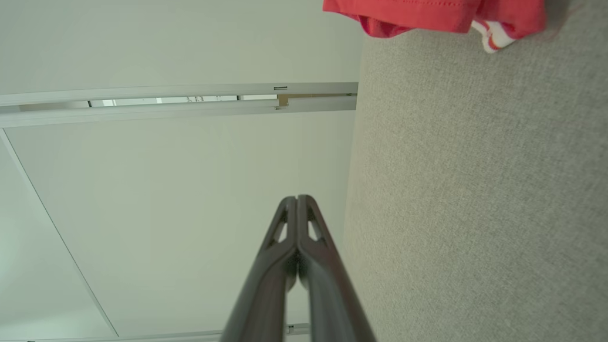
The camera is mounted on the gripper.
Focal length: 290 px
How long would a straight line from the surface at [493, 335] to the surface at [535, 104] be? In cm, please.
Answer: 15.0 centimeters
Work out how far the surface at [443, 163] is from the surface at [155, 298]. In cm, please.
Answer: 104.8 centimeters
What is the depth value of the surface at [155, 298]? In cm, please.
Answer: 94.9 centimeters
